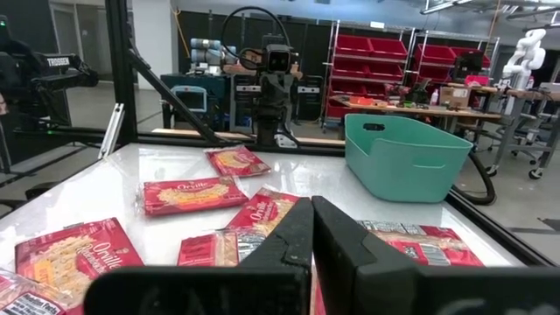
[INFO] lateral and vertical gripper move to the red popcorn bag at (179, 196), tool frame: 17.4 centimeters left, then 16.0 centimeters down
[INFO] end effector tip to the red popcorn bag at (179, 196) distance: 38.9 centimeters
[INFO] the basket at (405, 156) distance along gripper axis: 36.5 centimeters
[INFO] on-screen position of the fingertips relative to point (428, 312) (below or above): above
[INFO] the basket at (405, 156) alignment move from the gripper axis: 20.4 centimeters right, then 11.2 centimeters down
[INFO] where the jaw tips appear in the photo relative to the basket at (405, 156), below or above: below
